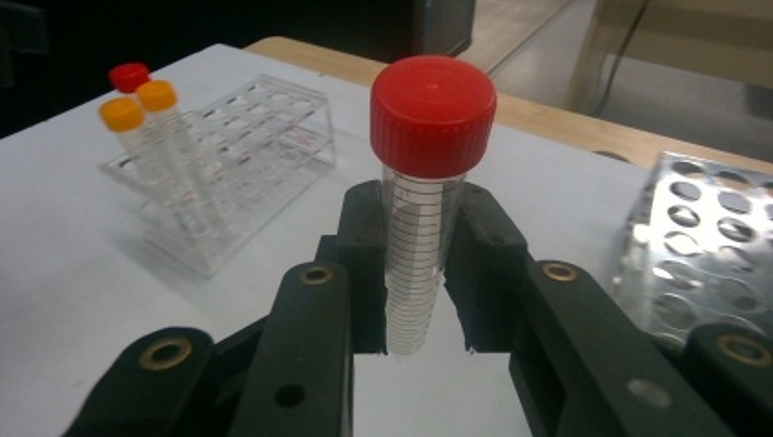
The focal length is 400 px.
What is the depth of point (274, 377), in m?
0.050
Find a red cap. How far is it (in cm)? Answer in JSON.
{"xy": [432, 95], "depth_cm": 6.2}
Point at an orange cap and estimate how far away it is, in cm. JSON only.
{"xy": [121, 115], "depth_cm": 22.1}
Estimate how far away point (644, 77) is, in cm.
188.9
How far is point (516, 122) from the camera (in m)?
0.455
